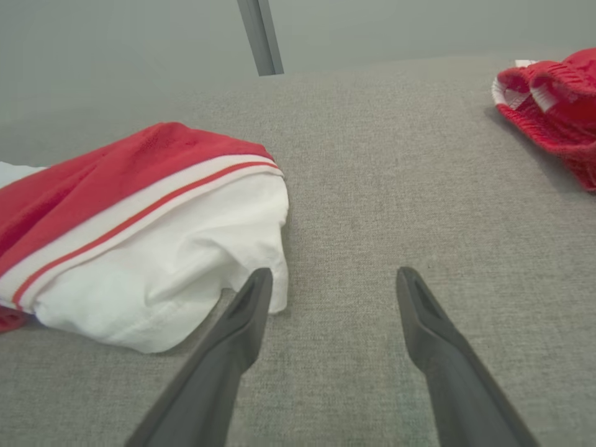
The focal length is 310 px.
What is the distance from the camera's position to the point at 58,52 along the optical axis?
70.6 centimetres

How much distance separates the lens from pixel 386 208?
0.17 m

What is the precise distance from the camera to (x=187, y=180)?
0.17m

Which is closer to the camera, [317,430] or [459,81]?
[317,430]

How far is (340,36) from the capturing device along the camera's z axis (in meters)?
0.60

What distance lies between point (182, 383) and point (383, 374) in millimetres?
83

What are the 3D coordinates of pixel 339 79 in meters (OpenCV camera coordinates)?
(0.043, -0.146, 0.319)

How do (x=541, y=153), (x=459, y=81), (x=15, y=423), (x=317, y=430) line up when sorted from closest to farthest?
(x=317, y=430)
(x=15, y=423)
(x=541, y=153)
(x=459, y=81)

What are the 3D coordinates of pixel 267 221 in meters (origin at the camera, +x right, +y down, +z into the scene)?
(-0.014, -0.001, 0.148)

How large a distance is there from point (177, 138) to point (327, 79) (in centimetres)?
19.7

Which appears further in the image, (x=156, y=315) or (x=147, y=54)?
(x=147, y=54)

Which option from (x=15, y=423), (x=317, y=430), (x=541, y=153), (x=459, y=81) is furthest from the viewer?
(x=459, y=81)

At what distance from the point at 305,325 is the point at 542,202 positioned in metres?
0.14

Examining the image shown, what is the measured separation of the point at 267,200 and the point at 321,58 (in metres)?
0.58

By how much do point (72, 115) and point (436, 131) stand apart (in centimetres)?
41.1

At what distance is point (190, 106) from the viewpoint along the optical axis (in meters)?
0.33

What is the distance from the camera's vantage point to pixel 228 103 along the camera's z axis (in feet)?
1.03

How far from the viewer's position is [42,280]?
0.436ft

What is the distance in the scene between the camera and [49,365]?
0.499 ft

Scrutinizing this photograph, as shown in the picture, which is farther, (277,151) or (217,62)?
(217,62)

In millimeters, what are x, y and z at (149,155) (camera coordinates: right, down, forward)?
(-80, -36, 176)

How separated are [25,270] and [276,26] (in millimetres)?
621

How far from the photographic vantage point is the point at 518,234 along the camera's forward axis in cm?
14.3
